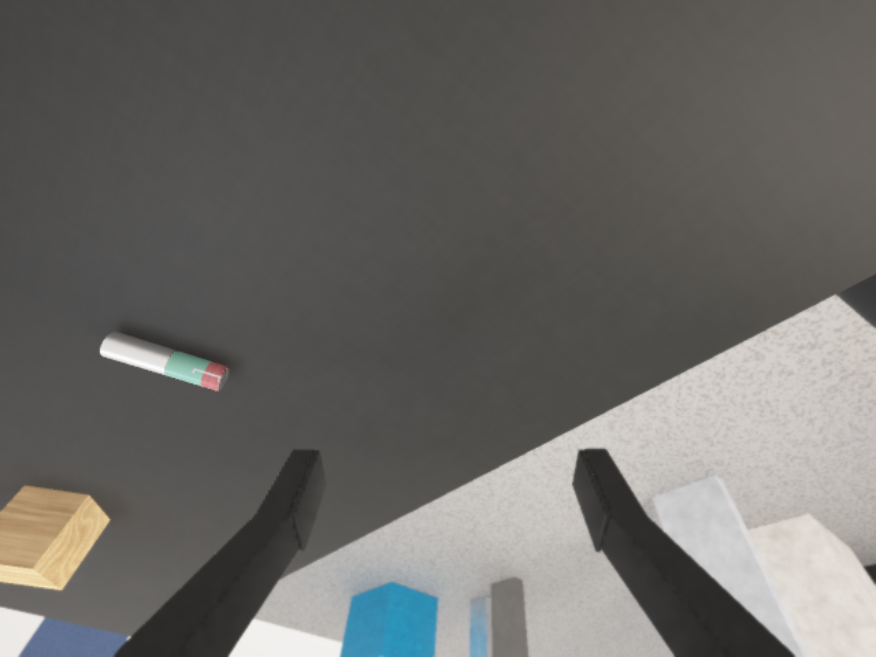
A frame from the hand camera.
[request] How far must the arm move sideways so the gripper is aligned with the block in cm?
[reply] left 23.9 cm
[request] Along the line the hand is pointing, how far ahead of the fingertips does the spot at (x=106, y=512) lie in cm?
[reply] 9.7 cm
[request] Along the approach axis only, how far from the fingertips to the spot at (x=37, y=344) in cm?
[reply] 5.5 cm
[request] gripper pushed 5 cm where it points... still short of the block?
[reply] yes
